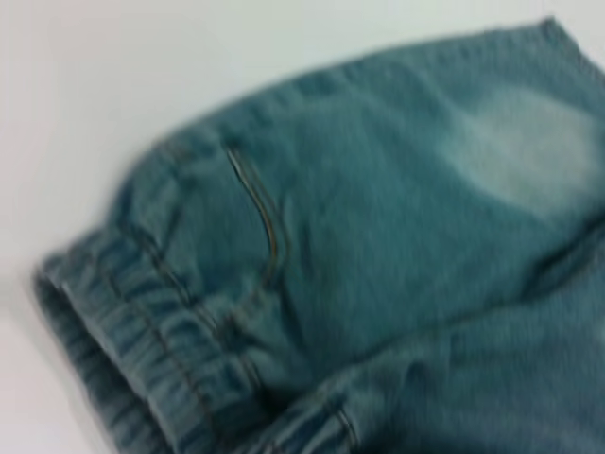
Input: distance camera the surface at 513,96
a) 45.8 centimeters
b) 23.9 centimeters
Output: a)
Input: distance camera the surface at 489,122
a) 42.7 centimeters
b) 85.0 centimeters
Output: a)
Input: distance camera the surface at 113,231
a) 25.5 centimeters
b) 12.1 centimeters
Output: a)
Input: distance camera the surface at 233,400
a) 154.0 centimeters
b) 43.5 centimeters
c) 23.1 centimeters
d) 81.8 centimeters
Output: c)
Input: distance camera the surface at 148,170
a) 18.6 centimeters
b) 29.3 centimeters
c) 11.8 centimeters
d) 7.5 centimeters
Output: b)
